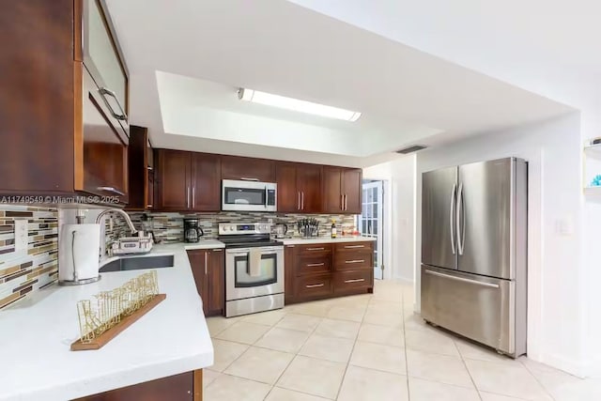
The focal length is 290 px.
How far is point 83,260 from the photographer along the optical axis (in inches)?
61.2

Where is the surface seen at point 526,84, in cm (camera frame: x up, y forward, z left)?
(73, 184, -142)

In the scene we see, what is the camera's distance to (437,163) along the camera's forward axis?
3.41m

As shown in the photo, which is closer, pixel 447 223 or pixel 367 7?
pixel 367 7

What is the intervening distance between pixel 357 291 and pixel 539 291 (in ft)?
7.64

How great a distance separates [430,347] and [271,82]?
2.62 meters

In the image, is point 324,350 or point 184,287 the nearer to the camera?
point 184,287

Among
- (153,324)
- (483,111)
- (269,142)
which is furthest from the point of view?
(269,142)

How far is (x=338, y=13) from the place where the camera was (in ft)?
3.82

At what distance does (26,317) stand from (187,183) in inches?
103

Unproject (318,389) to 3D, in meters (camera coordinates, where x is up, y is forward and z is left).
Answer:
(-1.32, 2.04, -0.13)

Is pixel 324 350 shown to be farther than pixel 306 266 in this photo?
No

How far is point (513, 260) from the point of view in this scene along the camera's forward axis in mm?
2420

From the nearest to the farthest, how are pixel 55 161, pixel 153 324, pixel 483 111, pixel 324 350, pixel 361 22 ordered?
pixel 55 161 < pixel 153 324 < pixel 361 22 < pixel 483 111 < pixel 324 350

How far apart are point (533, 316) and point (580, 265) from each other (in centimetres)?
57

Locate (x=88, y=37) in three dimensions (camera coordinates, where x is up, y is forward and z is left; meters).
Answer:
(0.49, 0.88, 0.64)

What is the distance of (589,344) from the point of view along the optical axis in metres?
2.21

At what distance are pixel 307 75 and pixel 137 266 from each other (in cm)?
206

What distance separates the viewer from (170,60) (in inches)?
58.2

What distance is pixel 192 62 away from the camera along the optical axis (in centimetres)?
151

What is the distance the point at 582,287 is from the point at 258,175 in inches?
132

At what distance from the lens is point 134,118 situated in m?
2.36

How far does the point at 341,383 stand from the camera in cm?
211
